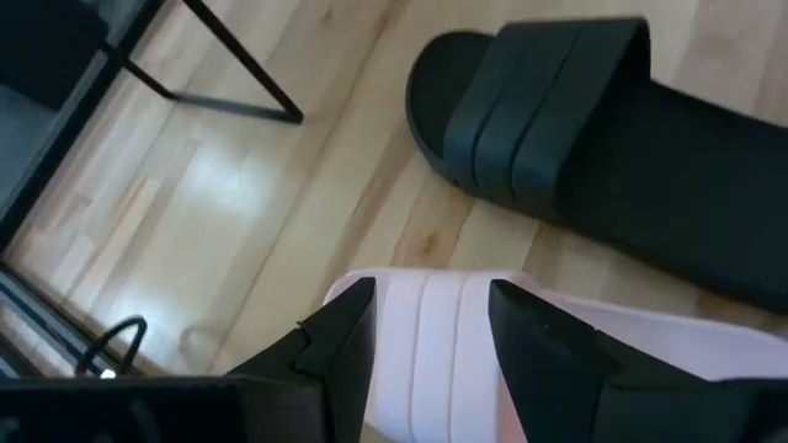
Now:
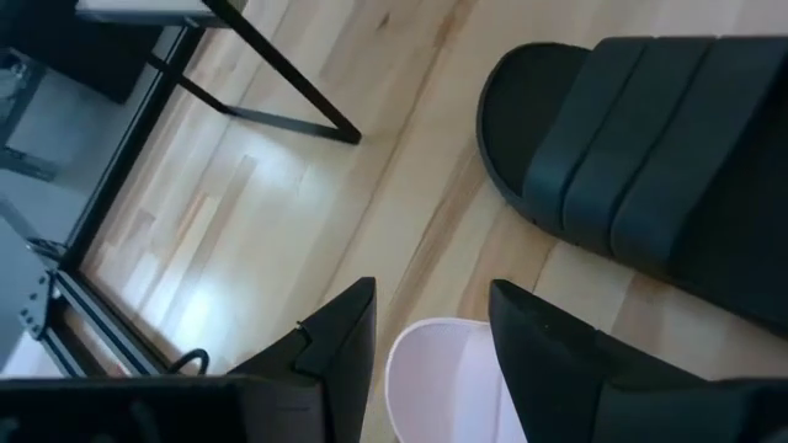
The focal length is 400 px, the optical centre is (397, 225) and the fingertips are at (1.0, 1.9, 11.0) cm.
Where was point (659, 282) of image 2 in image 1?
[558, 229]
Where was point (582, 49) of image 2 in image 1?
[488, 37]
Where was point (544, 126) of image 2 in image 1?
[461, 100]
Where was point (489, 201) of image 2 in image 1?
[417, 171]
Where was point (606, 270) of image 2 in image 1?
[516, 223]
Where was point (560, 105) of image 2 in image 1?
[473, 83]
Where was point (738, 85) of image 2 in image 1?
[602, 55]
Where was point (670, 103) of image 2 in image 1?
[553, 73]
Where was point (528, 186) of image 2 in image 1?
[447, 148]
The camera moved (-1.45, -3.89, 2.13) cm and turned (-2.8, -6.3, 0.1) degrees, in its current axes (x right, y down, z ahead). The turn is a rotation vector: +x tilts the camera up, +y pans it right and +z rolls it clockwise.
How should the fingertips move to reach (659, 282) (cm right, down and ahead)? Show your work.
Same point in image 1: (558, 229)
Lens distortion: small
With the camera's turn undone = (558, 229) rotated by (2.8, 6.3, -0.1) degrees = (612, 209)
Disparity in y = 209 - 282 = -73 px
Pixels from centre = 209 - 225 = -16 px
Depth = (focal length * move down - pixels from centre * move ahead) / disparity = (400 * (-3.89) - (-16) * 2.13) / (-73) = (-1556 - (-34.08)) / (-73) = -1521.92 / (-73) = 20.8 cm
Right of the camera = (x - centre x) * depth / focal length = (659 - 397) * 20.8 / 400 = 13.6 cm
Down from the camera = (y - centre y) * depth / focal length = (282 - 225) * 20.8 / 400 = 3.0 cm
From the fingertips = (right, down, depth) - fingertips = (13.6, 3.0, 20.8) - (1.0, 1.9, 11.0) = (12.6, 1.1, 9.8) cm
Between the fingers? no
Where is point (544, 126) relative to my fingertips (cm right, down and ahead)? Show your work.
Same point in image 1: (461, 100)
Lens distortion: small
With the camera's turn undone = (461, 100) rotated by (2.8, 6.3, -0.1) degrees = (508, 75)
Disparity in y = 75 - 126 = -51 px
Pixels from centre = 75 - 225 = -150 px
Depth = (focal length * move down - pixels from centre * move ahead) / disparity = (400 * (-3.89) - (-150) * 2.13) / (-51) = (-1556 - (-319.5)) / (-51) = -1236.5 / (-51) = 24.2 cm
Right of the camera = (x - centre x) * depth / focal length = (544 - 397) * 24.2 / 400 = 8.9 cm
Down from the camera = (y - centre y) * depth / focal length = (126 - 225) * 24.2 / 400 = -6.0 cm
From the fingertips = (right, down, depth) - fingertips = (8.9, -6.0, 24.2) - (1.0, 1.9, 11.0) = (7.9, -7.9, 13.2) cm
Between the fingers? no
